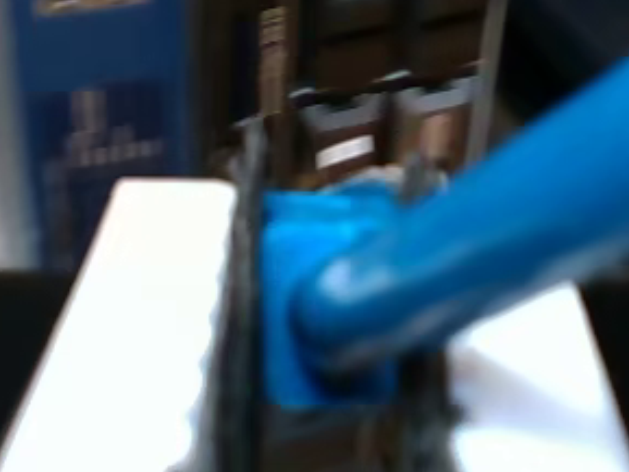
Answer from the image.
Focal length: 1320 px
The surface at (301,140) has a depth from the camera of 35.9 cm.
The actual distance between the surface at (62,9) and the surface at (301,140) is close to 7.3 cm.
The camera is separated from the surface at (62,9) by 32.6 cm.
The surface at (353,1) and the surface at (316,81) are 2.4 cm apart.
